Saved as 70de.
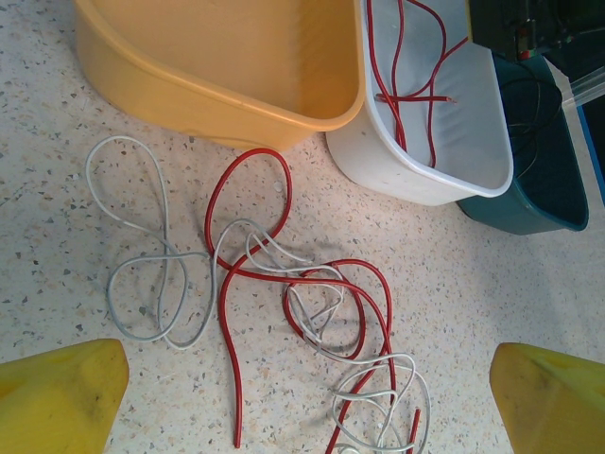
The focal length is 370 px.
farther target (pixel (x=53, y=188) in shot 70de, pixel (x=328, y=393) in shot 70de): Pixel (x=328, y=393) in shot 70de
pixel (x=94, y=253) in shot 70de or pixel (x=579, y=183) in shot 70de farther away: Pixel (x=579, y=183) in shot 70de
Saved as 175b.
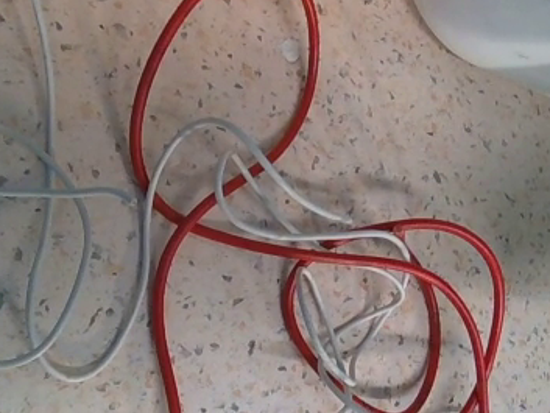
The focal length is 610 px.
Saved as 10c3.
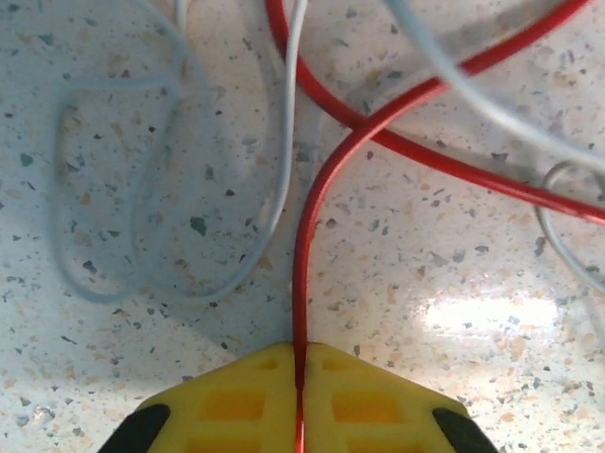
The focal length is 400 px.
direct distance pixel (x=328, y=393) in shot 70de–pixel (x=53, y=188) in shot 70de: 19.1 cm
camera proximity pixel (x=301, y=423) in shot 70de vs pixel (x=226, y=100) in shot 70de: Pixel (x=226, y=100) in shot 70de
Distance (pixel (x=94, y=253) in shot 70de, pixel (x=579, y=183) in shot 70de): 46.6 cm
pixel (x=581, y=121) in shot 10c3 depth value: 7.6 cm
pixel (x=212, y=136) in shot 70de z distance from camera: 21.1 cm
